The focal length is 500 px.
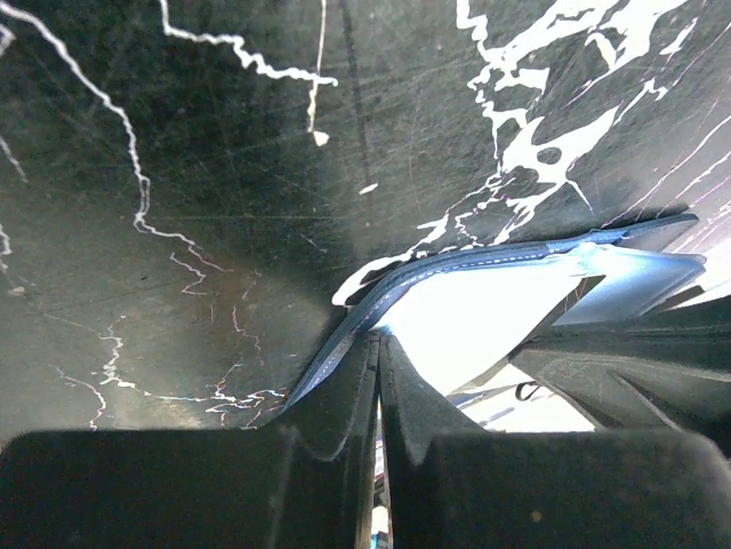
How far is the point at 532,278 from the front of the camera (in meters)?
0.149

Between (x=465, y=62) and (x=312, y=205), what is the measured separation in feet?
0.106

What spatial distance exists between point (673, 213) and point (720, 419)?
7.8 centimetres

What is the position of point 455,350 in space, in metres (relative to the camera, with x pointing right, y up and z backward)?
(0.032, -0.027, -0.175)

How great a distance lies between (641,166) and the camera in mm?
130

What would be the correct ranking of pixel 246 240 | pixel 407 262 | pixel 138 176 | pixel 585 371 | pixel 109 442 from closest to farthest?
pixel 109 442, pixel 138 176, pixel 246 240, pixel 407 262, pixel 585 371

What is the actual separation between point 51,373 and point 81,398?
1.7 centimetres

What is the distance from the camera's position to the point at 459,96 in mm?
74

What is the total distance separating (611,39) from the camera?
7.7 cm

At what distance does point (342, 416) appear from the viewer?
0.268 feet

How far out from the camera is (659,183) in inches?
5.82

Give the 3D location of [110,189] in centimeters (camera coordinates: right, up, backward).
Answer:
(-3.1, 1.0, -6.2)

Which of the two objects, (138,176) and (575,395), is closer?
(138,176)

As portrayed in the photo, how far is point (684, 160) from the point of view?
140 millimetres

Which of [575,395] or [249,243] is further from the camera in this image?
[575,395]

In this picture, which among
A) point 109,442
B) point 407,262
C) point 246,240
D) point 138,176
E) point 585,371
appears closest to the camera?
point 109,442

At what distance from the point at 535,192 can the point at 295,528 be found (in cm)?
9.9

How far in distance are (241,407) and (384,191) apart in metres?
0.106

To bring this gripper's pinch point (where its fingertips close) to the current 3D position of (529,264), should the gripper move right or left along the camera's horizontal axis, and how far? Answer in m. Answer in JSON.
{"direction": "right", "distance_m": 0.044}

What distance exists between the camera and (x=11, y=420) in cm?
10.3

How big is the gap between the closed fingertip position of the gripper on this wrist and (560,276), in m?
0.063

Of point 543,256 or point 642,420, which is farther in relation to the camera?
point 642,420

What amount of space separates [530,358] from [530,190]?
0.100 m

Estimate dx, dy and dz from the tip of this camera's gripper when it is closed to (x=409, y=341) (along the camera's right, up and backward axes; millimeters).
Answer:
(11, -2, -5)

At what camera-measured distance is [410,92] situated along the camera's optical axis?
0.226ft

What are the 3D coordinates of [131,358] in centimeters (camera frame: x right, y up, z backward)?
(-4.8, -1.7, -10.2)

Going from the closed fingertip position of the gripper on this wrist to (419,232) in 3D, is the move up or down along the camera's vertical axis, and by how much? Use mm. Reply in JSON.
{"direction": "up", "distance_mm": 28}
